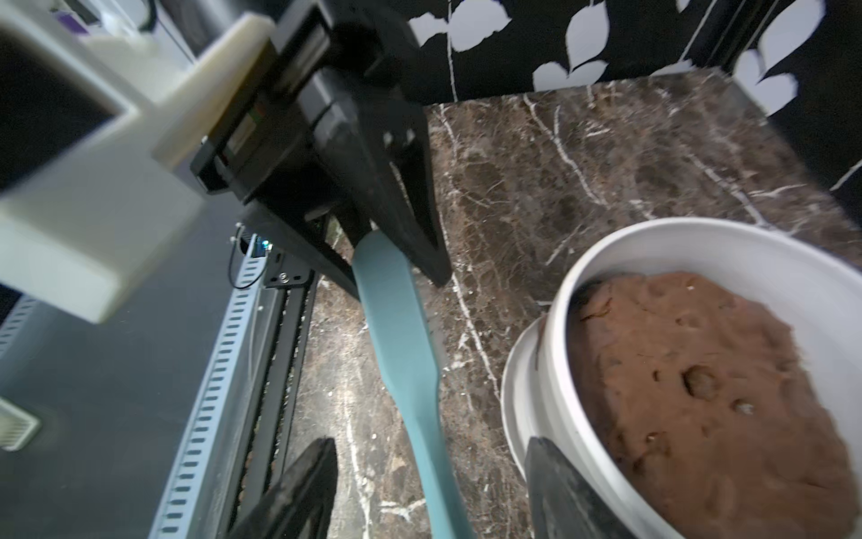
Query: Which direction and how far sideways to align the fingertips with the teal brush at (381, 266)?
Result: left: 23 mm
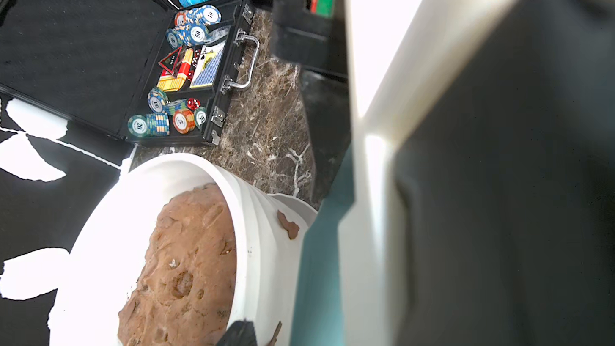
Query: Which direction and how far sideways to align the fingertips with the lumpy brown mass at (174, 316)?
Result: left: 140 mm
